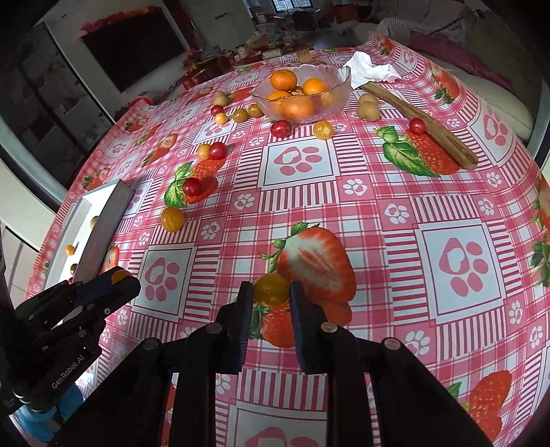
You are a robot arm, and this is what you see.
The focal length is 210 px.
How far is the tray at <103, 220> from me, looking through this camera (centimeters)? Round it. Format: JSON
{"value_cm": 23}
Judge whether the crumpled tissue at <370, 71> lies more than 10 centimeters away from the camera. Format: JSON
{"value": true}
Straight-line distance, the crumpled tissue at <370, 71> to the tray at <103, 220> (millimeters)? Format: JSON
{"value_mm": 445}
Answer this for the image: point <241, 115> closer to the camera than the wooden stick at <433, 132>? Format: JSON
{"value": false}
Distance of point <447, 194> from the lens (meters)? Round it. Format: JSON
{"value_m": 0.13}
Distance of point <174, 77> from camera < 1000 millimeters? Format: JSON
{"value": false}
